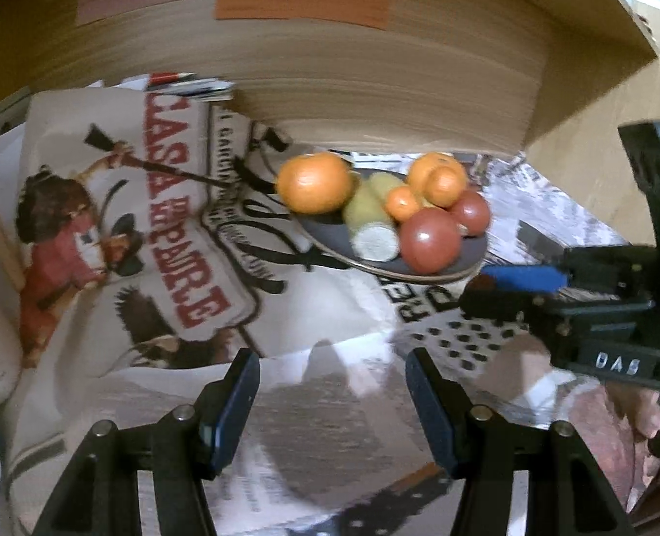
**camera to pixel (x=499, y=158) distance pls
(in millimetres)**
Approximately 450 mm.

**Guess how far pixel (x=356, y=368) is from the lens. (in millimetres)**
Approximately 167 mm.

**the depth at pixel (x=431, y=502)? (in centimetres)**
Approximately 10.2 cm.

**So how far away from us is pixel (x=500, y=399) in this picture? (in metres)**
Approximately 0.150 m.

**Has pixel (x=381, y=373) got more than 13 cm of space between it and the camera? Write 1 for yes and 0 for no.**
1

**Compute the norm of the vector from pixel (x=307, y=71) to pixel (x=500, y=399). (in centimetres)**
Approximately 37.2 cm.

